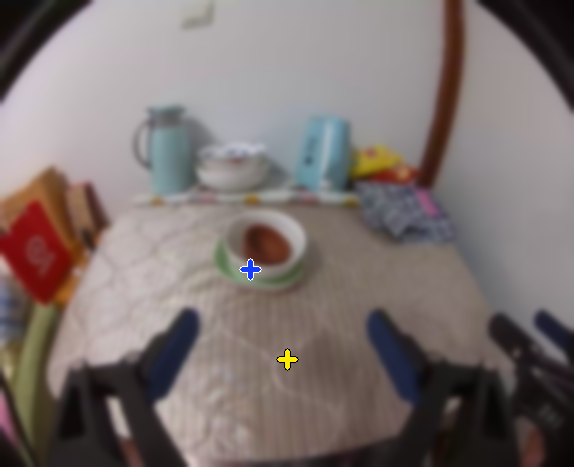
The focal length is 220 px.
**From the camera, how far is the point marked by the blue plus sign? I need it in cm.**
29.3 centimetres.

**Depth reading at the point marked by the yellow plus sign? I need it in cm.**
26.5 centimetres.

